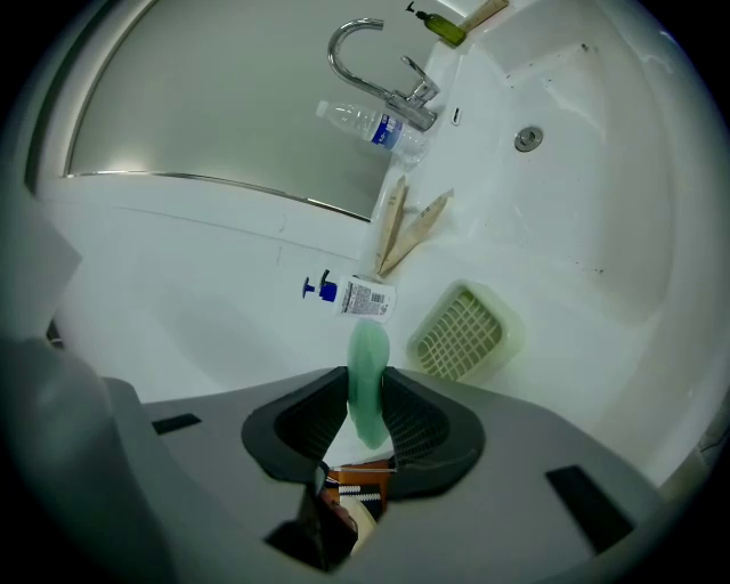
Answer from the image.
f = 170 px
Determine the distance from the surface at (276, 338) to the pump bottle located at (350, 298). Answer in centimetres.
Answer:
30.3 cm
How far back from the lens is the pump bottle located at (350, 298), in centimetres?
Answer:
28.6 cm
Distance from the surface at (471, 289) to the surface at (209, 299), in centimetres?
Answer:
55.2 cm
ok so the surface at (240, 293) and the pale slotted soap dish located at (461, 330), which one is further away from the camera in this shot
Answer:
the surface at (240, 293)
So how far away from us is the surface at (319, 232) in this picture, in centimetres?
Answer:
37.7 cm
